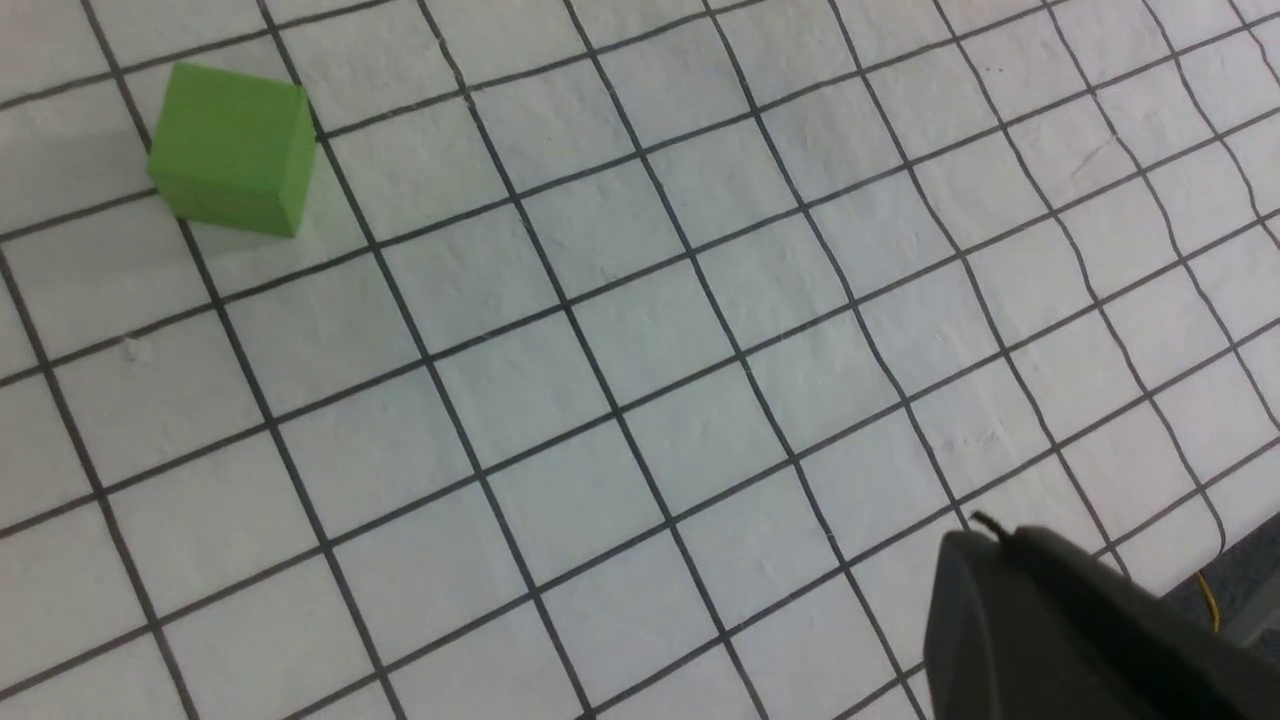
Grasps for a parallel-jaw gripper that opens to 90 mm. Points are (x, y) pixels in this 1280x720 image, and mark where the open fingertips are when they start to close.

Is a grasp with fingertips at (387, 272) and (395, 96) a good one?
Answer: No

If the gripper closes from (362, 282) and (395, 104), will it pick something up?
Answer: No

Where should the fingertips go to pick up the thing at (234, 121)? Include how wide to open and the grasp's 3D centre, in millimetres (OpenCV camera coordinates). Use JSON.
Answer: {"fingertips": [[138, 152], [346, 183]], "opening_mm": 58, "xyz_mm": [-120, -61, 271]}

